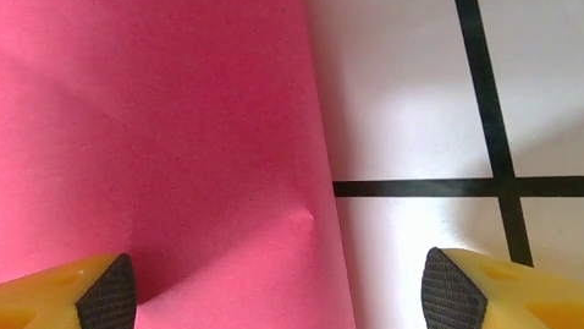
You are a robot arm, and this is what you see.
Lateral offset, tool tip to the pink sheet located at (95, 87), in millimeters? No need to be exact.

38 millimetres left

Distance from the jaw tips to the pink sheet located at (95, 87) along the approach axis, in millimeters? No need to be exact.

approximately 23 millimetres

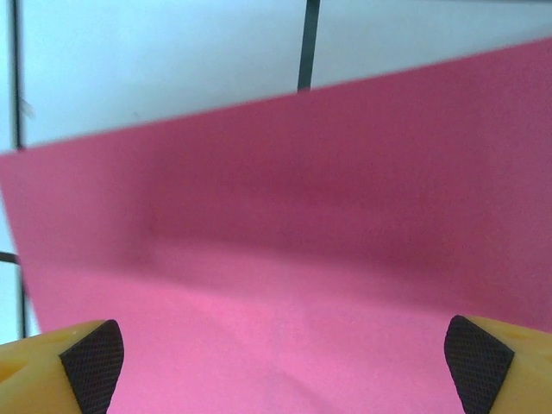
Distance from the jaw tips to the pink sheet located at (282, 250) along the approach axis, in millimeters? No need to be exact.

approximately 27 millimetres

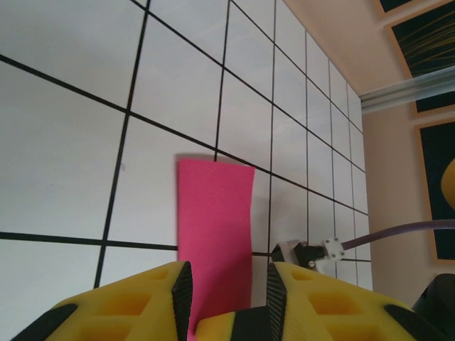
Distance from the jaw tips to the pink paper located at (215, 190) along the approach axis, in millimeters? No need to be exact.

approximately 174 millimetres

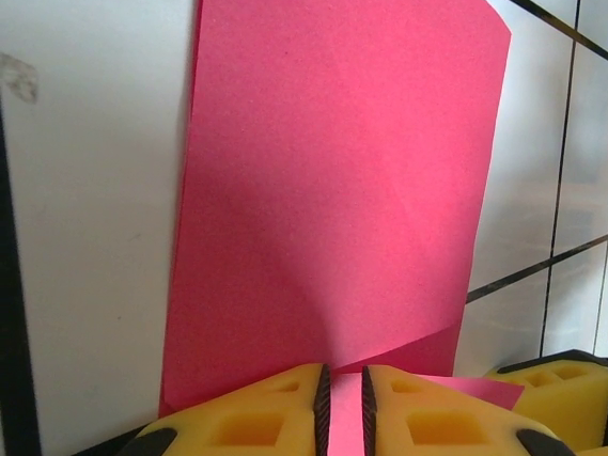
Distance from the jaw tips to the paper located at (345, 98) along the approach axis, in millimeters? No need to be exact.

approximately 26 millimetres

